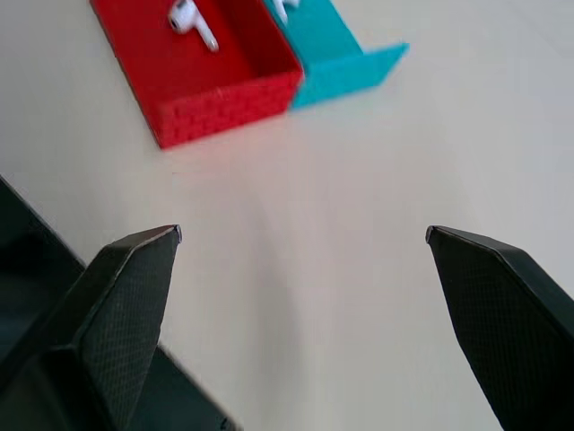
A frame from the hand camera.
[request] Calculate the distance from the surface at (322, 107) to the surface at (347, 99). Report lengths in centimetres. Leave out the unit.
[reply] 2.2
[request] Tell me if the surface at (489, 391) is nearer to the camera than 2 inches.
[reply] No.
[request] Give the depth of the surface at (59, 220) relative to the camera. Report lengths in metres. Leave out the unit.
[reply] 0.160
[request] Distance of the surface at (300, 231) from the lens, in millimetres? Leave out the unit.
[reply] 191
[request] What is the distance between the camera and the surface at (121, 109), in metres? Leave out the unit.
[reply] 0.189
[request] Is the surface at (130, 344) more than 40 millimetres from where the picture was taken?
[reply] Yes.
